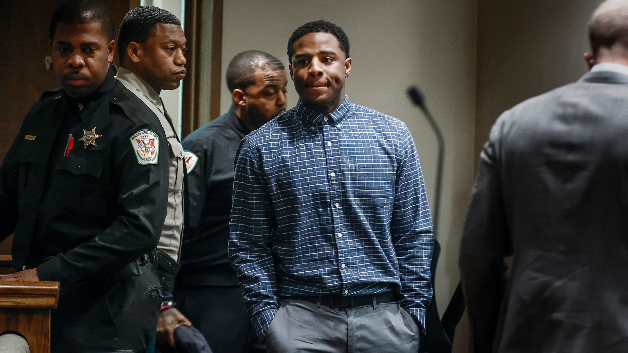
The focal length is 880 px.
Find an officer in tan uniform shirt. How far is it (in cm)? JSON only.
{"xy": [146, 81], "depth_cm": 251.9}
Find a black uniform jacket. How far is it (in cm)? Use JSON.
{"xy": [210, 201], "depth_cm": 271.5}
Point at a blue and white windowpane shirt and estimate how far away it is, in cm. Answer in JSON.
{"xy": [331, 211], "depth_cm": 217.6}
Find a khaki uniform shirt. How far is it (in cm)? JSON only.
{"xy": [176, 163], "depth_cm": 243.2}
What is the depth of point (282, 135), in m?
2.261
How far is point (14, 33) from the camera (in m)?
2.955
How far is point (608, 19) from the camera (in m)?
1.775
